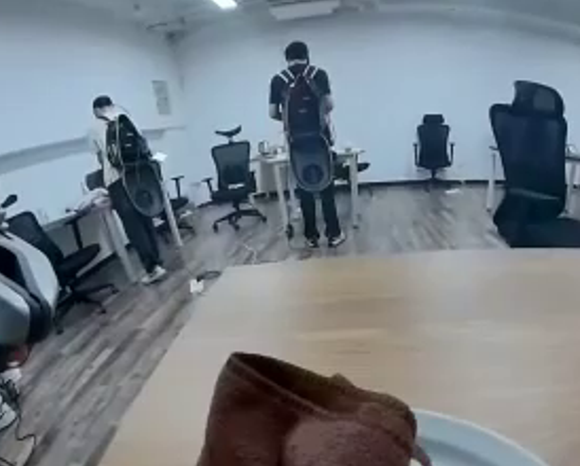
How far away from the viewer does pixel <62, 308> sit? Pixel <62, 308> sits about 263 centimetres away.
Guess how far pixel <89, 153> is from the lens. Estimated at 359 centimetres.
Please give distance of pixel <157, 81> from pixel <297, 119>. It comes to 348 centimetres.
